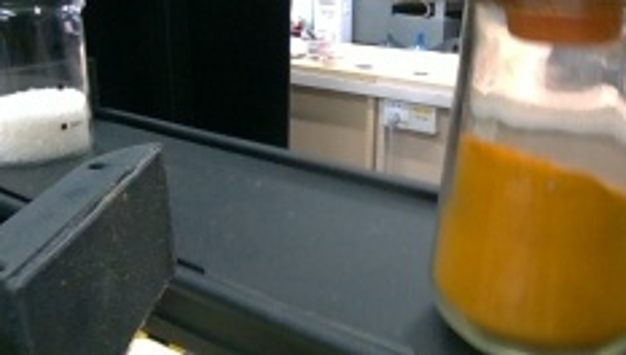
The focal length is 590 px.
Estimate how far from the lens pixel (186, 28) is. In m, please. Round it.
1.4 m
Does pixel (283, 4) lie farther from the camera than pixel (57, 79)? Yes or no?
Yes
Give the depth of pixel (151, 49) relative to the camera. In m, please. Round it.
1.4 m
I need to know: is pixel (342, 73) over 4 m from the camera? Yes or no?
No
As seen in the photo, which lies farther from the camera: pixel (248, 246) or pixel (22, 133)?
Pixel (22, 133)
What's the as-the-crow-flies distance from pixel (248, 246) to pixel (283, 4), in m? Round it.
1.5 m
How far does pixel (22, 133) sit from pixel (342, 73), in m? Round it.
1.4 m
